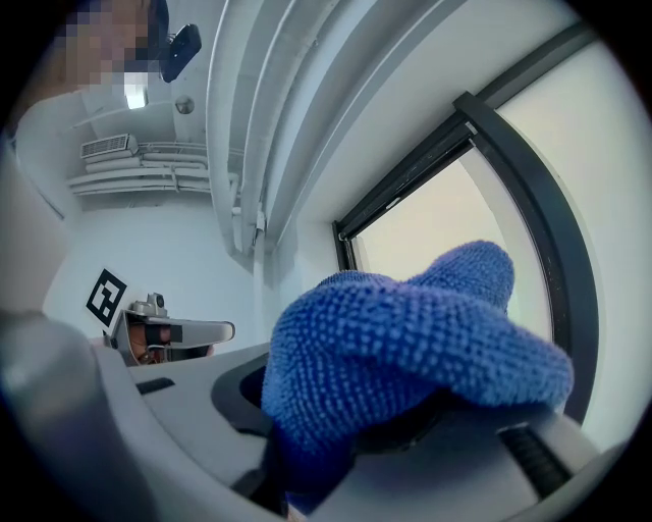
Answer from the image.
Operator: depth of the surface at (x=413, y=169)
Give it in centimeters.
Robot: 50.3 centimeters from the camera.
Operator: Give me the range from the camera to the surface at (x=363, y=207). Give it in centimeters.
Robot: Roughly 81.6 centimeters.
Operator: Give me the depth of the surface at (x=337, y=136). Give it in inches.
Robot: Somewhere near 19.5 inches.
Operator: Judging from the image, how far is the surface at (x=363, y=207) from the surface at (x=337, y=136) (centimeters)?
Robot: They're about 40.1 centimeters apart.
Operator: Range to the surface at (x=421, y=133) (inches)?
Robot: 17.4 inches from the camera.
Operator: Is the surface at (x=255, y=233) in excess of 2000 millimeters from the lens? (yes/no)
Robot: No
